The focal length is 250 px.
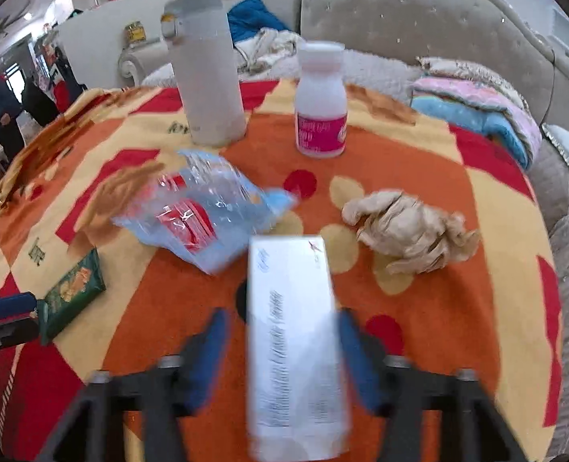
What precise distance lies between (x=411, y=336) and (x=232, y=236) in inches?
4.82

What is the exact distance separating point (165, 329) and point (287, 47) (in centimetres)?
121.2

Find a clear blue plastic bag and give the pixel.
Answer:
(204, 215)

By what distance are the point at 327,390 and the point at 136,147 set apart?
1.136 ft

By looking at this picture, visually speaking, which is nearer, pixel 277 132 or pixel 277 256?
pixel 277 256

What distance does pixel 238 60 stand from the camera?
39.50 inches

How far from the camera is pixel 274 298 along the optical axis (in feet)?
0.386

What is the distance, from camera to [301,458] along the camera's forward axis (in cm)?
7.1

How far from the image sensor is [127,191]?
0.223m

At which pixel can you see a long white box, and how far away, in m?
[292,327], 0.108 m

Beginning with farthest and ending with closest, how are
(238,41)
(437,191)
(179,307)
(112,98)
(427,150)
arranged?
1. (238,41)
2. (112,98)
3. (427,150)
4. (437,191)
5. (179,307)

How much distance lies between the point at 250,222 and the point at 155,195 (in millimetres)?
73

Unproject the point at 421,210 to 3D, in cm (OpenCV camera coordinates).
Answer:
(8.0, -1.3, 12.9)

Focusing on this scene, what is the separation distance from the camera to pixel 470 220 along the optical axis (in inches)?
6.80

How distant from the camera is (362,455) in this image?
0.272 ft

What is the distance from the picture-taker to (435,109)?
1.943 ft

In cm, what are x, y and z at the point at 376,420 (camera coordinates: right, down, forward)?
(5.0, 9.8, 9.5)

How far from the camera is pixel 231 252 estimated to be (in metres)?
0.144

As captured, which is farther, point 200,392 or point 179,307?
point 179,307
